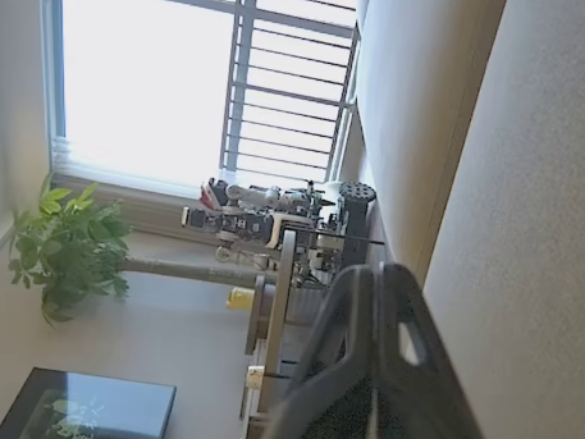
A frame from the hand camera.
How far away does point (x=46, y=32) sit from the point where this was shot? 425.0 centimetres
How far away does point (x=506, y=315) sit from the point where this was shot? 31.1 centimetres
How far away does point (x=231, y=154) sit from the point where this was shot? 476.1 centimetres
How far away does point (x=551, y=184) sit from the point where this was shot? 28.1 centimetres
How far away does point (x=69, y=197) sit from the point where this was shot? 418.2 centimetres
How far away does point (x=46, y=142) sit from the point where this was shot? 455.9 centimetres
